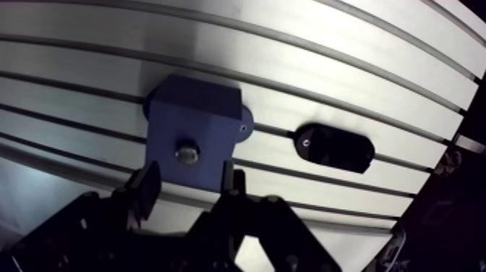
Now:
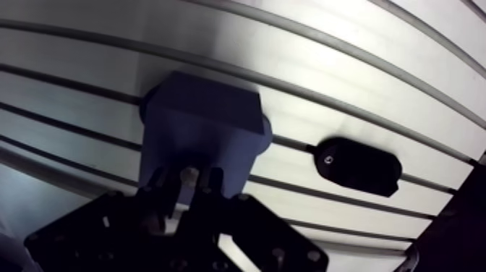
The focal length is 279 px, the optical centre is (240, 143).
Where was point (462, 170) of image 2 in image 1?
[436, 150]
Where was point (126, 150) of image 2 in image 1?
[132, 143]
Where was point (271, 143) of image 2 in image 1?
[253, 130]
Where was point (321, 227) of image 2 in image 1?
[307, 206]
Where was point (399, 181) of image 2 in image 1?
[374, 161]
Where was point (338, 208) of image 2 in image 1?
[320, 188]
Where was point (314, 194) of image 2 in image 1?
[298, 175]
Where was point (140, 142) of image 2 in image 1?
[145, 136]
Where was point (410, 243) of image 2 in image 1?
[395, 221]
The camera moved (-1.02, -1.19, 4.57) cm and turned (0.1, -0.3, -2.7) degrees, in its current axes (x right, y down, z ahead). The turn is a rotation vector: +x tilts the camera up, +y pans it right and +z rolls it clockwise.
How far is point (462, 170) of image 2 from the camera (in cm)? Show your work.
In image 1: (436, 150)
Lens distortion: too large to triangulate
Estimated depth ≈ 27.0 cm
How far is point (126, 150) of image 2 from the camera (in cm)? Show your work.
In image 1: (132, 143)
Lens distortion: too large to triangulate
Estimated depth ≈ 26.2 cm
